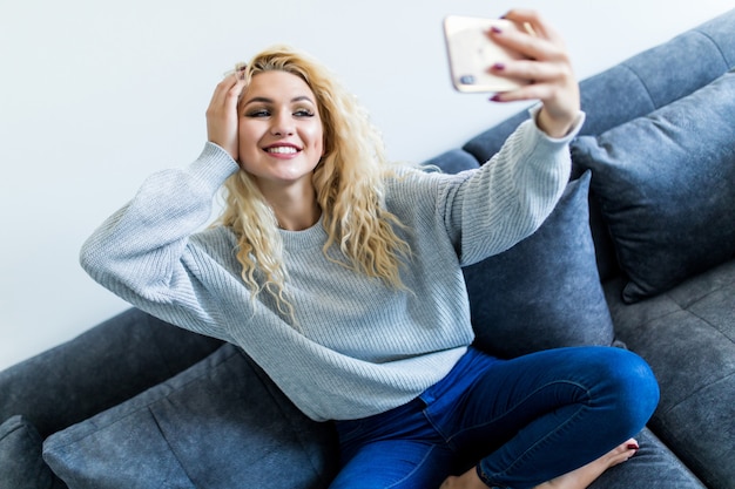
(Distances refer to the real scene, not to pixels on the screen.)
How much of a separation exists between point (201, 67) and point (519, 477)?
1180 mm

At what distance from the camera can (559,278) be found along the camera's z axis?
127cm

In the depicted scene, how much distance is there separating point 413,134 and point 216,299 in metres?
0.78

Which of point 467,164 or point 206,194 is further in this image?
point 467,164

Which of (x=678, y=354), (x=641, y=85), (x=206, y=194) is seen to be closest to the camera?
(x=206, y=194)

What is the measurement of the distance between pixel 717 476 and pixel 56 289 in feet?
5.10

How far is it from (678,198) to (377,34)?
88 centimetres

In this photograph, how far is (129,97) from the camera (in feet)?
4.29

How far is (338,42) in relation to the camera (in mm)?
1429

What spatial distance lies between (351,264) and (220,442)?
474 millimetres

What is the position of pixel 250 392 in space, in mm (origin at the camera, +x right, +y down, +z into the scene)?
(-265, 336, 1216)

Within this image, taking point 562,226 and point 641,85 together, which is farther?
point 641,85

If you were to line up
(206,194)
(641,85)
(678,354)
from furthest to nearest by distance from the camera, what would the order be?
(641,85) → (678,354) → (206,194)

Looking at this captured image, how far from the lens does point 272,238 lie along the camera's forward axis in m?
1.14

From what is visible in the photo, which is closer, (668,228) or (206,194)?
(206,194)

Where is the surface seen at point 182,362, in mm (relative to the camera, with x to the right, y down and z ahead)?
(-465, 298, 1348)

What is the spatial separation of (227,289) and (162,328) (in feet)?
1.15

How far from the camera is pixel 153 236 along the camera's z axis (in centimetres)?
96

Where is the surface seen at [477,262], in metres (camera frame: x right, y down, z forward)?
(0.24, 0.04, 1.17)

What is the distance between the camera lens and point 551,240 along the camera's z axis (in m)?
1.26

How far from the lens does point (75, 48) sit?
124 centimetres

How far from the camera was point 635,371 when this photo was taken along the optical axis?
1.00 metres

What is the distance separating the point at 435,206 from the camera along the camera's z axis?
108 cm
